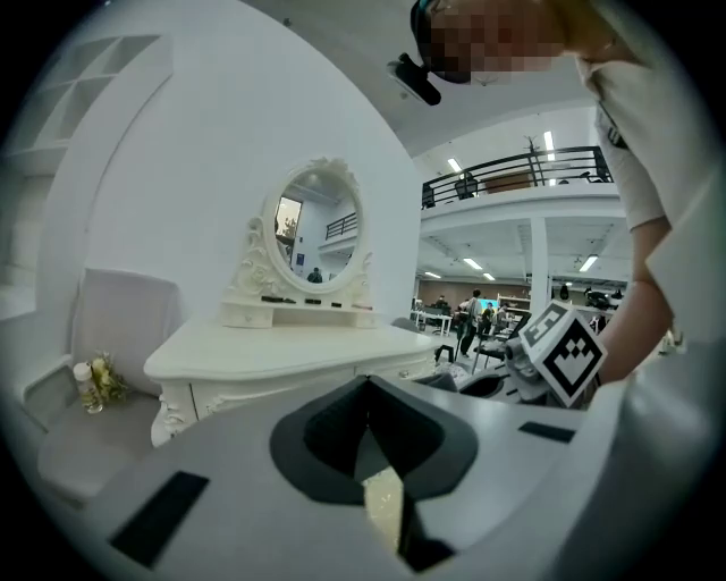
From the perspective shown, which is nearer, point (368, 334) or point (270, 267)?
point (270, 267)

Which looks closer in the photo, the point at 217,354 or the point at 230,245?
the point at 217,354

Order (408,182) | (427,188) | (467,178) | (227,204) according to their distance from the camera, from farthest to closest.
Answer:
1. (427,188)
2. (467,178)
3. (408,182)
4. (227,204)

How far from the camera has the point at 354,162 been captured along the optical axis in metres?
0.85

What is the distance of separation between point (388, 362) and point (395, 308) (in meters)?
0.62

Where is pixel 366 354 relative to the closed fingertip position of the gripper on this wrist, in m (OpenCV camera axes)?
(0.009, 0.131, 0.355)

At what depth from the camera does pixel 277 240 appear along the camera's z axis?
25.76 inches

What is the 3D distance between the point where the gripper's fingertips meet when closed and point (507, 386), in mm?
180

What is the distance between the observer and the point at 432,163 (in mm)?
3719

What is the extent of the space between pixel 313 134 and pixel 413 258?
100.7 cm

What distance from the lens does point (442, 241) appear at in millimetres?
3932

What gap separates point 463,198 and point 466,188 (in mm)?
190

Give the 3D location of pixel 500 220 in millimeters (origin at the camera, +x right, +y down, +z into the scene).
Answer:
(2123, -1045, 2069)

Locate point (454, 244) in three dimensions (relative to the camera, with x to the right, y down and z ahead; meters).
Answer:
(2.371, -1.141, 3.960)

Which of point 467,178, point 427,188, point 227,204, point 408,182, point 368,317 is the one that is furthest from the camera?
point 427,188

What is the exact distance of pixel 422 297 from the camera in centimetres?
618.0

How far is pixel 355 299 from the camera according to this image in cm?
89.8

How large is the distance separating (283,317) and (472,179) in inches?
151.95

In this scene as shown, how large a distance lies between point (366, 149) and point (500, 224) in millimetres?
2546

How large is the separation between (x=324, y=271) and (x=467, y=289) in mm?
6012

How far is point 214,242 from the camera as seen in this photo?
1.690 feet

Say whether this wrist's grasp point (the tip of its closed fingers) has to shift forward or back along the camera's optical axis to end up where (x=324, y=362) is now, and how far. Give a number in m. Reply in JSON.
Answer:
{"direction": "forward", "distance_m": 0.266}

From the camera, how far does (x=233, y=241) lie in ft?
1.82

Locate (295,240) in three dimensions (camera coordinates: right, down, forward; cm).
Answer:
(-29.6, -22.4, 73.1)

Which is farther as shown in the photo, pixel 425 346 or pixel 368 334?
pixel 368 334

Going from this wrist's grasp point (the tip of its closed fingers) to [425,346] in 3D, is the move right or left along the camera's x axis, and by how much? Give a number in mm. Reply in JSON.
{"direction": "right", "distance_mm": 244}

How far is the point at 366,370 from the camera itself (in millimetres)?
473
